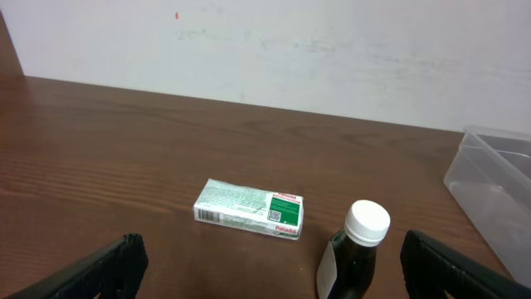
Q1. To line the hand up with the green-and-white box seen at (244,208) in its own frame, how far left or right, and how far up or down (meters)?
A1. Left by 0.026 meters, down by 0.121 meters

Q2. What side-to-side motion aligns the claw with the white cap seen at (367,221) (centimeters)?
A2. Right by 7.3 centimeters

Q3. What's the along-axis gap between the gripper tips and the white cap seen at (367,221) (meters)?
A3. 0.082 meters

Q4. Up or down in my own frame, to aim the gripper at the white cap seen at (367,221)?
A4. Down

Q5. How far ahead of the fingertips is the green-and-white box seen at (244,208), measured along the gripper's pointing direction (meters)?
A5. 0.174 meters

